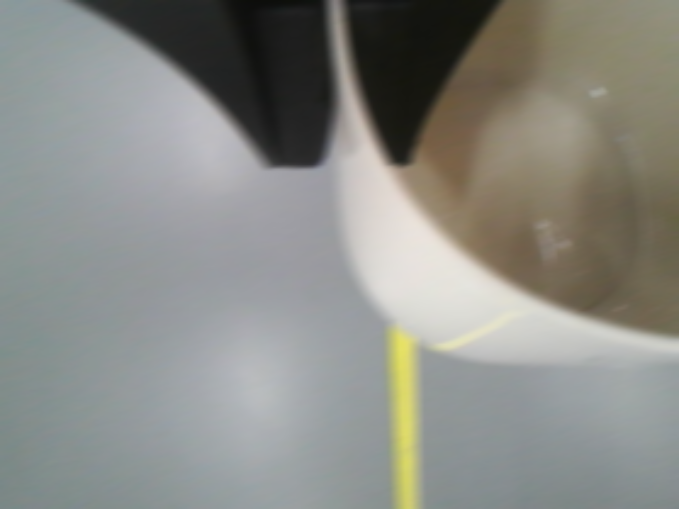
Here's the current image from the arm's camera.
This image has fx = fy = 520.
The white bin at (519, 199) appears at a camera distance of 175 mm.
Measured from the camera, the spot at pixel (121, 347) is 1244 mm away.
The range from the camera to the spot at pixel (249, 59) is 77 mm.
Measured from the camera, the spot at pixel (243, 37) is 72 mm away.
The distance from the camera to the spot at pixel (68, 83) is 997 mm.
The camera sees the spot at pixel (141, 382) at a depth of 1291 mm.
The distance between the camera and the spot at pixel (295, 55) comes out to 83 mm.
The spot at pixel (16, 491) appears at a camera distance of 1408 mm.
